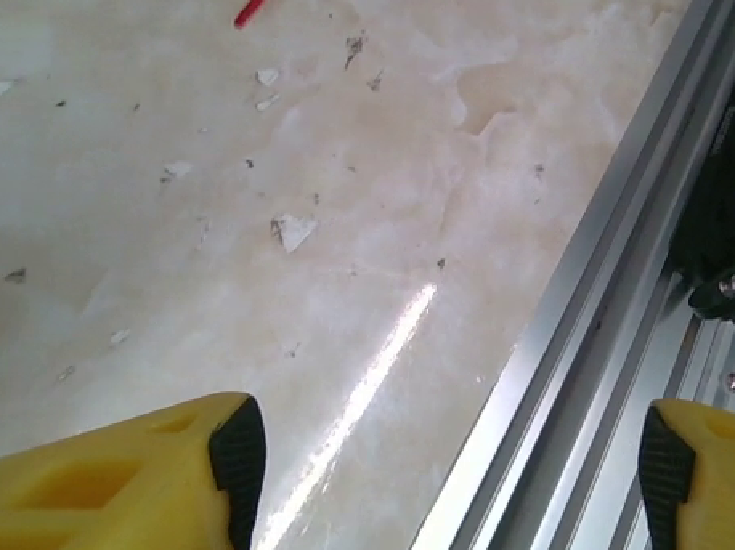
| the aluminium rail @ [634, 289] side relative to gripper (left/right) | Right |
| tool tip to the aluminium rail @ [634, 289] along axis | 0.19 m |
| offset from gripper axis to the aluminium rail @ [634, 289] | 0.09 m to the right, 0.10 m down |
